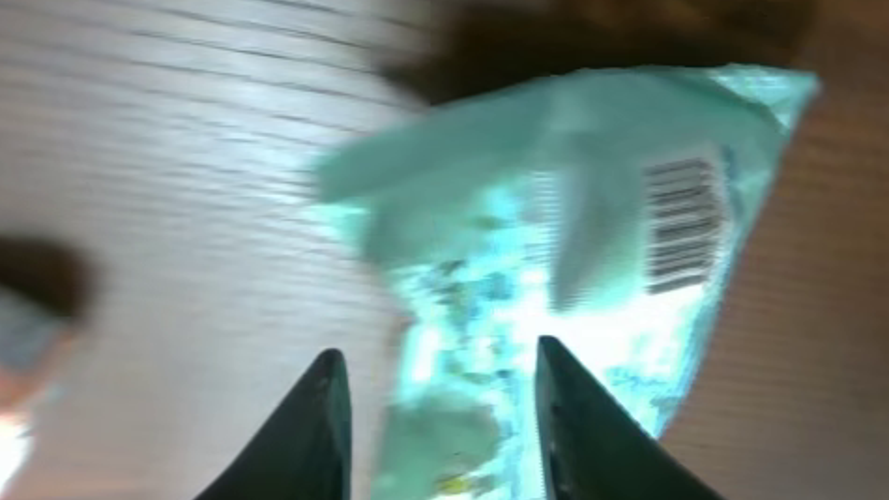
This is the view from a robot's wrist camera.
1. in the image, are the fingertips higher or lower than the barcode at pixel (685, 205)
lower
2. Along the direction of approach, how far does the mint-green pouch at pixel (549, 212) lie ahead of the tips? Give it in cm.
1.4 cm
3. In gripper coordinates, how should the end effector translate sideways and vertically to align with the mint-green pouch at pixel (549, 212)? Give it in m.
0.020 m to the right / 0.025 m up
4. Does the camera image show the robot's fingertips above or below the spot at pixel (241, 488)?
above
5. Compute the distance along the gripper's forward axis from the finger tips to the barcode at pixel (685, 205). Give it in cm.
1.5 cm
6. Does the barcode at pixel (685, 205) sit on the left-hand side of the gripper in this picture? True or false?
false
